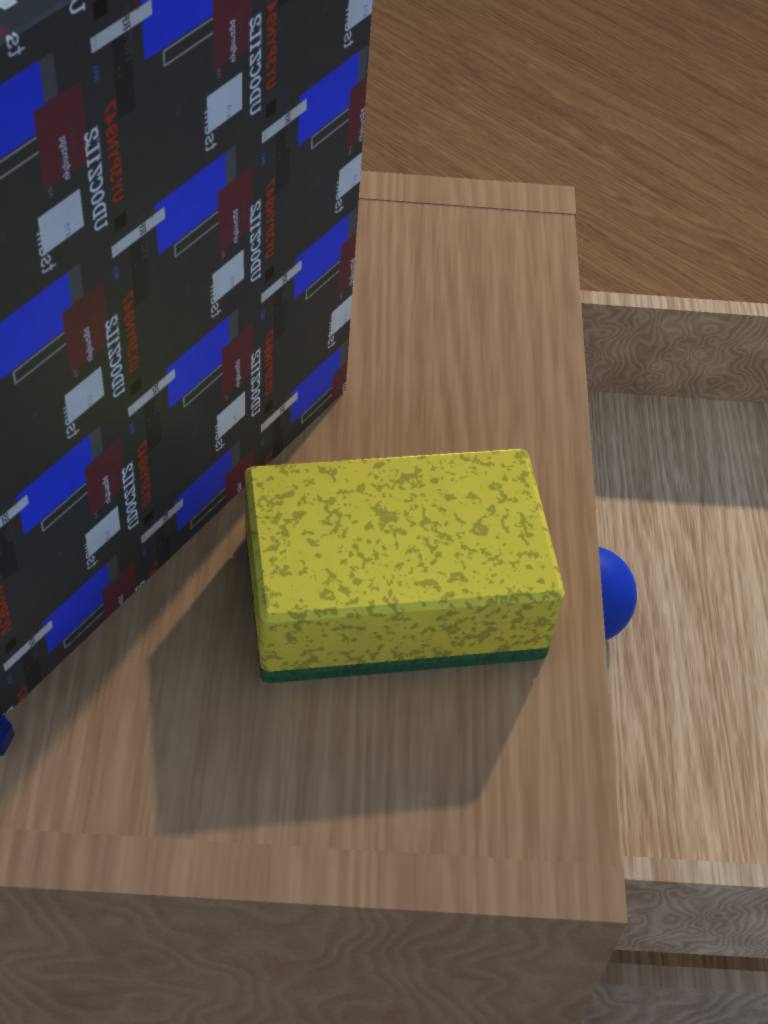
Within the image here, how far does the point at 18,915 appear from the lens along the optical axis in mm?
439

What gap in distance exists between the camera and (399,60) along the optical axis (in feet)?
10.009

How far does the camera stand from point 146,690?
0.467 m

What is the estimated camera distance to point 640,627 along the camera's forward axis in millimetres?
600

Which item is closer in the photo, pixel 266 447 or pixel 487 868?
pixel 487 868

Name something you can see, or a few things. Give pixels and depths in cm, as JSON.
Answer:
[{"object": "sponge", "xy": [399, 565], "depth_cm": 45.7}]

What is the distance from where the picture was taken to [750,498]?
646 mm

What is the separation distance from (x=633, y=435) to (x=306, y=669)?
0.254 meters

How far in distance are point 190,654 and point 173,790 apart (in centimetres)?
4.9

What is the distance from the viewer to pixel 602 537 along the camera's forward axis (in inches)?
24.70

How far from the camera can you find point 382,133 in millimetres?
2899

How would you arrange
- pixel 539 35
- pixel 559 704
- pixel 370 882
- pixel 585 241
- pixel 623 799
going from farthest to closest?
pixel 539 35, pixel 585 241, pixel 623 799, pixel 559 704, pixel 370 882

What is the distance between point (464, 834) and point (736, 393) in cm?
31.1

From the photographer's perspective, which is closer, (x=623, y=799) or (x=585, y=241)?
(x=623, y=799)

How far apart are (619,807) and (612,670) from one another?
60 mm

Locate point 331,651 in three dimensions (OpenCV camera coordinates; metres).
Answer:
(-0.016, 0.043, 0.461)

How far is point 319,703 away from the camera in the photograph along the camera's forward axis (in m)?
0.468

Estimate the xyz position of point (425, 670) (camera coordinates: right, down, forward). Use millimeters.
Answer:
(13, 51, 478)
